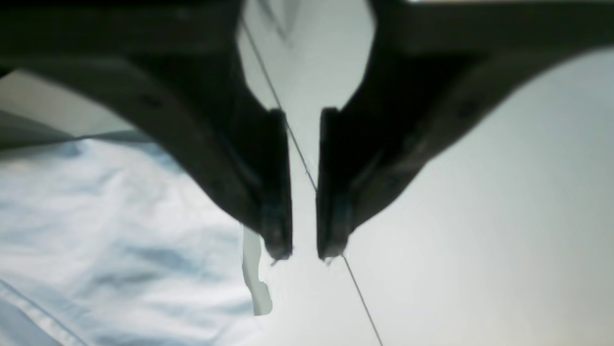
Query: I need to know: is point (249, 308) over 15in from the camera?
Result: no
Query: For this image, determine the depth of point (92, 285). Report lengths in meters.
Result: 0.250
